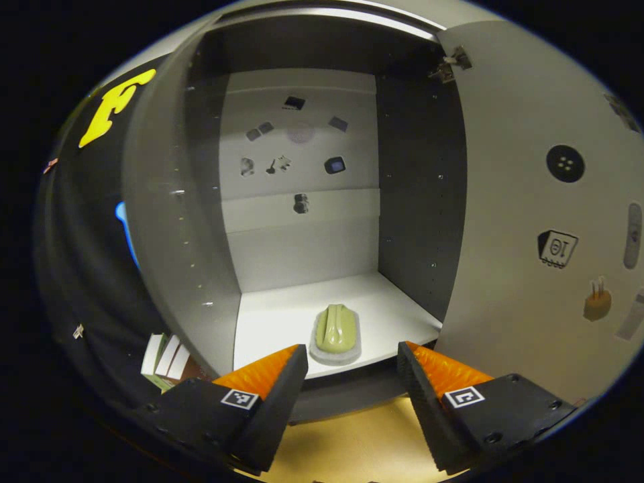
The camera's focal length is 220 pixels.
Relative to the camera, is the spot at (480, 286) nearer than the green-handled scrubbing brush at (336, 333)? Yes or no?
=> Yes
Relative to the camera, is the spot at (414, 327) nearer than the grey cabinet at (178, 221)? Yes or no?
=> No
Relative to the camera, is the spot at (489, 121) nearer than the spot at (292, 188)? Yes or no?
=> Yes
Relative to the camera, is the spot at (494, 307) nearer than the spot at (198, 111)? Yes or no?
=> Yes
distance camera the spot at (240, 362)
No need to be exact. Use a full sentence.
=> The z-distance from the camera to the spot at (240, 362) is 27 centimeters.
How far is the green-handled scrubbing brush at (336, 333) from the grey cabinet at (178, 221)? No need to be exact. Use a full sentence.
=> The 3D distance between the green-handled scrubbing brush at (336, 333) and the grey cabinet at (178, 221) comes to 27 centimeters.
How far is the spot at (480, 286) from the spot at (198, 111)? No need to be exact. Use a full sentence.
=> Taking depth into account, the spot at (480, 286) and the spot at (198, 111) are 50 centimeters apart.
